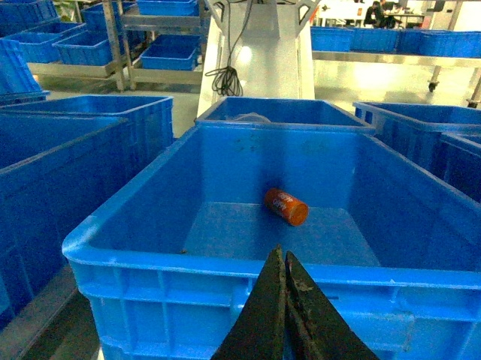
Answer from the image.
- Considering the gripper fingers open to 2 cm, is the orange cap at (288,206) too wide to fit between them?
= yes
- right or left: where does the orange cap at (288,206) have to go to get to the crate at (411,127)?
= right
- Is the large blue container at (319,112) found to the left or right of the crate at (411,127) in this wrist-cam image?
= left
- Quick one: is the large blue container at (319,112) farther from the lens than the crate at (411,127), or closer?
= farther
